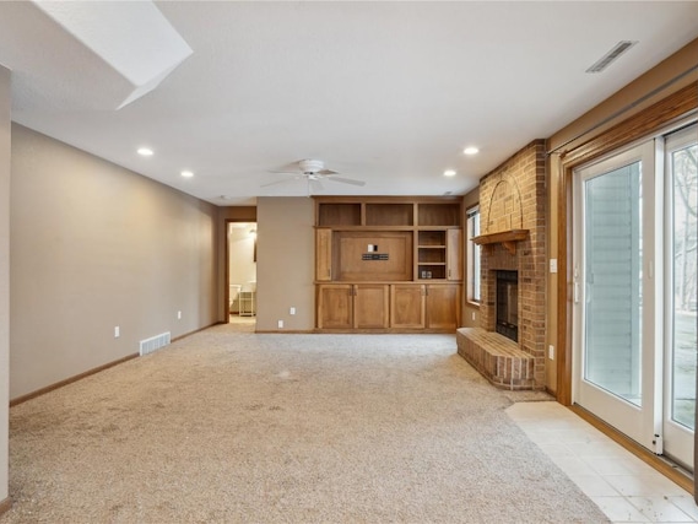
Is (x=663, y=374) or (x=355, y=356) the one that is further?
(x=355, y=356)

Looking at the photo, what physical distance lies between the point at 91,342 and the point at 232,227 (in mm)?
5843

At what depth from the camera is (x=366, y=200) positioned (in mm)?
7077

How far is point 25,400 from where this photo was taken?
3511 mm

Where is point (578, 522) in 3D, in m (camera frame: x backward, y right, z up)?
(-1.83, 1.04, -1.18)

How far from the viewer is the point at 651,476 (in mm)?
2224

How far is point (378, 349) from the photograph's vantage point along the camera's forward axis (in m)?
5.68

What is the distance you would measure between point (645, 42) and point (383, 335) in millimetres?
5351

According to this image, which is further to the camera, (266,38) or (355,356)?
(355,356)

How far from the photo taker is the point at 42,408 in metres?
3.36

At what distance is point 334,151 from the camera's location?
4208 mm

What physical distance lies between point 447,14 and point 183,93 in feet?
5.86

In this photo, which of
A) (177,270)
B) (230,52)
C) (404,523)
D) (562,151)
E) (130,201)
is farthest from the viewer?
(177,270)

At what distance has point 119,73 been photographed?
81.4 inches

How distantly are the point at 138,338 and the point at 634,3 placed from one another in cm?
566

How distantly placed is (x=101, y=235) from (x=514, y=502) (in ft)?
15.1

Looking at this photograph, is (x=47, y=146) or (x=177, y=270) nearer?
(x=47, y=146)

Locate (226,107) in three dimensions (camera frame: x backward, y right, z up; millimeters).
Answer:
(-2998, -889, 1124)

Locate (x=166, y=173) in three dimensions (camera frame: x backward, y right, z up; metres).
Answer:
(-5.23, -2.31, 1.12)

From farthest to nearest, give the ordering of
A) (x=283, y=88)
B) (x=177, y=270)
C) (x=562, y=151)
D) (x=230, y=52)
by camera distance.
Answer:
1. (x=177, y=270)
2. (x=562, y=151)
3. (x=283, y=88)
4. (x=230, y=52)

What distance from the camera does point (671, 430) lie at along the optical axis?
7.61ft

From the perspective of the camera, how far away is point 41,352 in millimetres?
3737

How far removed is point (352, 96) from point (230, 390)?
2768mm
